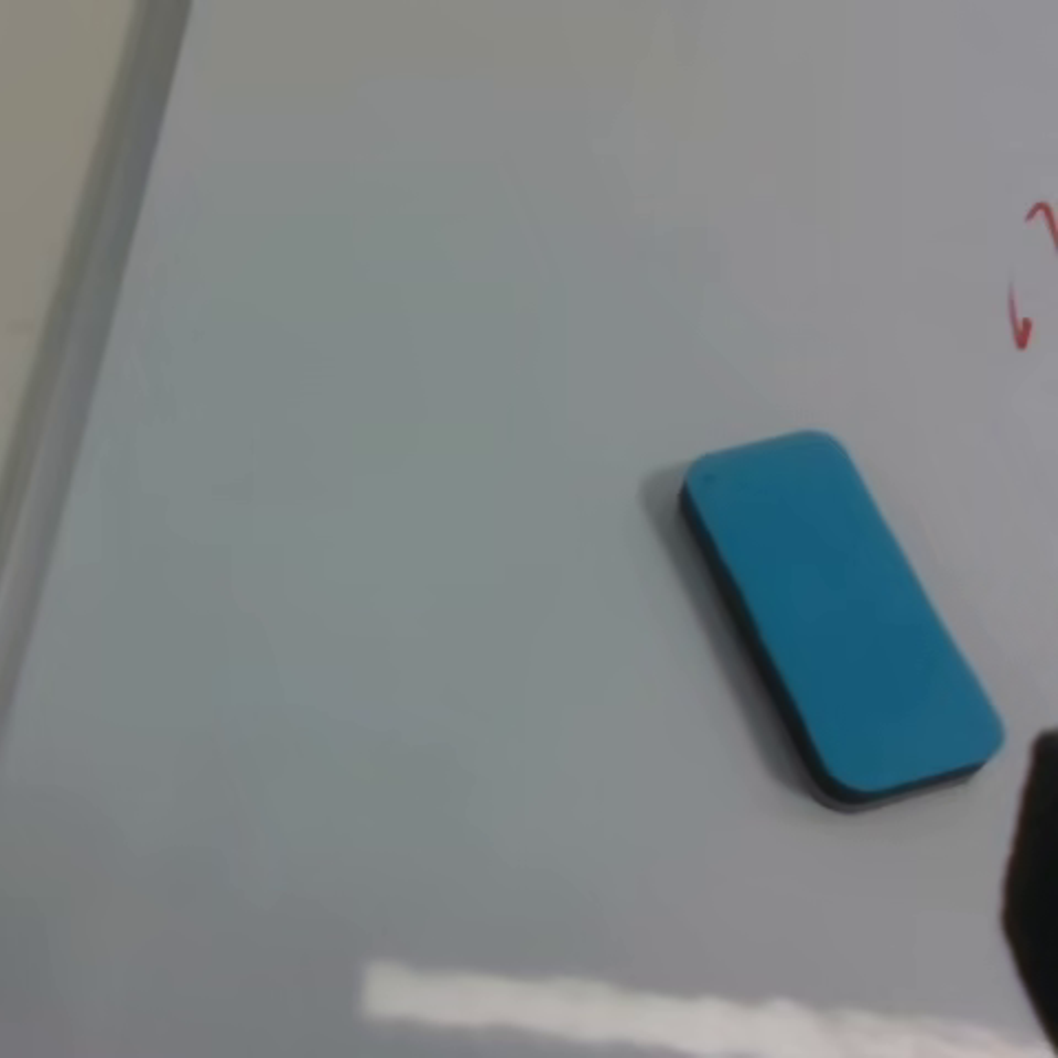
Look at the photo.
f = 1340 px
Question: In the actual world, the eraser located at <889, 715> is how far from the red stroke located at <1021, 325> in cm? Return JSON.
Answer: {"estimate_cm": 16.1}

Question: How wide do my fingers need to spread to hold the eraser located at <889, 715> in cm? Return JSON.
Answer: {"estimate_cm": 5.2}

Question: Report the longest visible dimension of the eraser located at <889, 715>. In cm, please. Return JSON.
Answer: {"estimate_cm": 11.3}

